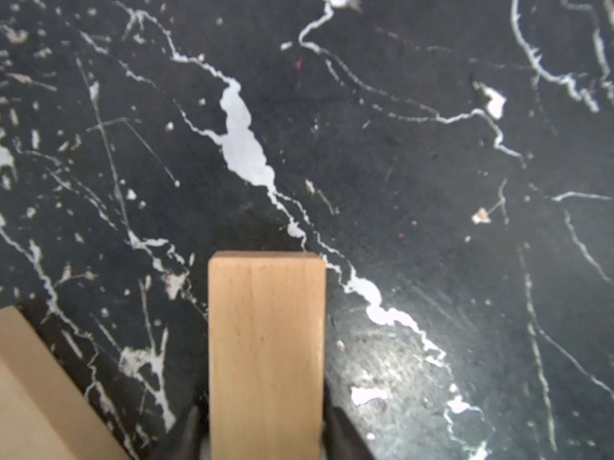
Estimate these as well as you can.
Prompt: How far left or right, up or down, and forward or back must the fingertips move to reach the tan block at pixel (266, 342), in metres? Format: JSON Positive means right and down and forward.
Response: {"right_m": -0.001, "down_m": -0.032, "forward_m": -0.001}

